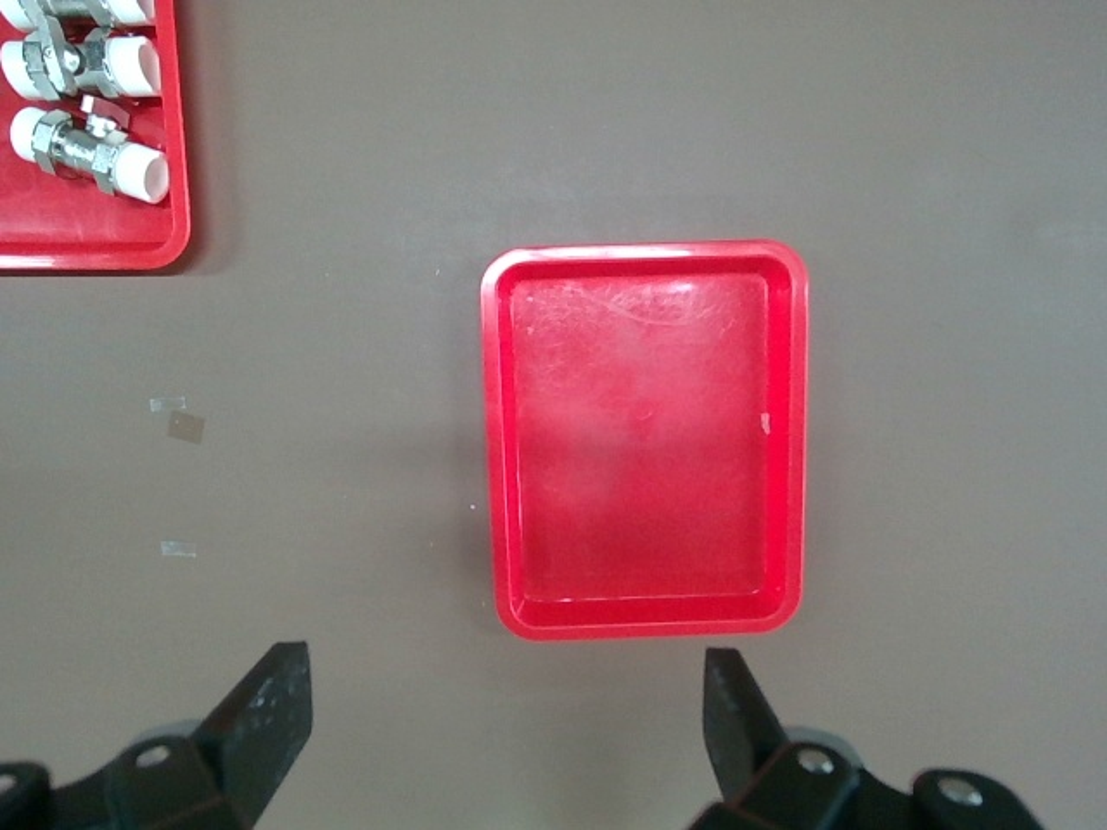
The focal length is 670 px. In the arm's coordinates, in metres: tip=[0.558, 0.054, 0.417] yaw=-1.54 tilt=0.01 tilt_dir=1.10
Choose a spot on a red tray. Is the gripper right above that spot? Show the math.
Red tray: pixel (647, 363)
Where the gripper would land: (544, 431)
Error right in the picture: about 0.090 m
Error up in the picture: about 0.058 m
Picture right, in the arm's axes = (cos(yaw), sin(yaw)) = (cos(-1.54), sin(-1.54)) = (0.031, -1.000)
Picture up, in the arm's axes = (-sin(yaw), cos(yaw)) = (1.000, 0.031)
Move = error right * picture right + error up * picture up = 0.090 * (0.031, -1.000) + 0.058 * (1.000, 0.031) = (0.061, -0.088) m
New position = tip + move = (0.558, 0.054) + (0.061, -0.088) = (0.619, -0.034) m
Distance to move = sqrt(0.061^2 + (-0.088)^2) = 0.107 m
Lined up (within 0.02 m)? 0.107 >= 0.02, so no
